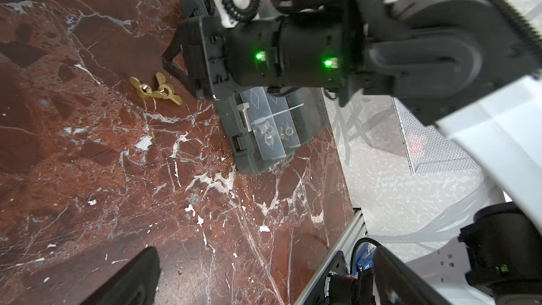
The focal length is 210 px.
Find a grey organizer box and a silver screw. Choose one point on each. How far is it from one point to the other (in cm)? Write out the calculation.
Grey organizer box: pixel (289, 128), depth ≈ 42.8 cm
Silver screw: pixel (245, 105), depth ≈ 37.4 cm
Gap in the image plane ≈ 9.1 cm
Depth gap = 42.8 − 37.4 = 5.4 cm
Total distance = √(gap in the image plane² + depth gap²) = √(9.1² + 5.4²) = 10.6 cm
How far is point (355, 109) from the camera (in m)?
0.691
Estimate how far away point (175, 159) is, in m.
0.290
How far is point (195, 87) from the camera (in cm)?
20.2
